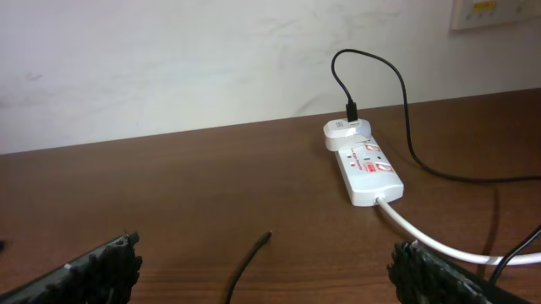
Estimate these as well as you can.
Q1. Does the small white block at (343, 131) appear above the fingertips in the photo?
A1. Yes.

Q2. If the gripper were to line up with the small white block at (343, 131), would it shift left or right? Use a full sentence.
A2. To reach the small white block at (343, 131), the hand has to go right.

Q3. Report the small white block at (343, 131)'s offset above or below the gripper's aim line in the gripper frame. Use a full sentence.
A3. For the arm to point straight at the small white block at (343, 131), its up/down shift in the tool frame is 0.074 meters down.

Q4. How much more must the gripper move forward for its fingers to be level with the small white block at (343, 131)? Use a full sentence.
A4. Along the gripper's pointing direction, the small white block at (343, 131) lies ahead of the fingertips by 0.322 meters.

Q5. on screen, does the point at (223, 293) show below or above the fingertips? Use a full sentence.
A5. The point at (223, 293) appears below the fingertips in the photo.

